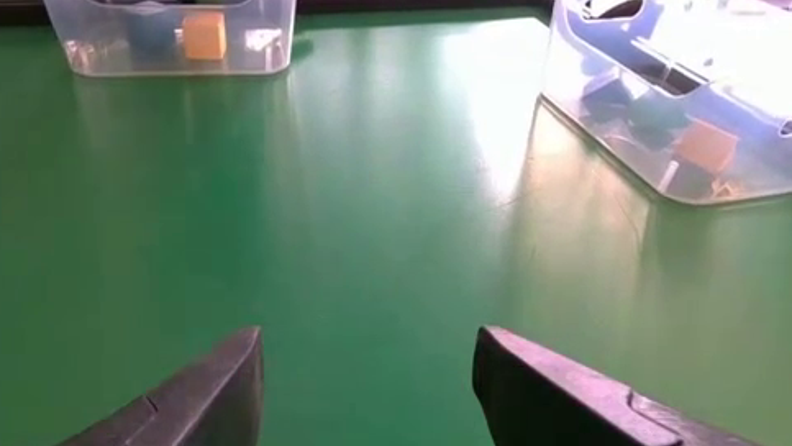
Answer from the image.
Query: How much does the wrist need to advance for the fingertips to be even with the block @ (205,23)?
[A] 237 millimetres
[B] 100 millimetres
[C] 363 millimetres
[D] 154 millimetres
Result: [C] 363 millimetres
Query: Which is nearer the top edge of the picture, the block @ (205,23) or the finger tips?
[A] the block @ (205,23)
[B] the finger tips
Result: [A] the block @ (205,23)
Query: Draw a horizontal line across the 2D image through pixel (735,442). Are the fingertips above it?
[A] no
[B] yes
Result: [B] yes
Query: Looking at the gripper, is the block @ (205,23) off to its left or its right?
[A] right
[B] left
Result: [B] left
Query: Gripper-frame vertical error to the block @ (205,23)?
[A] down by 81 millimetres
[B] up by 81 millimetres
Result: [B] up by 81 millimetres
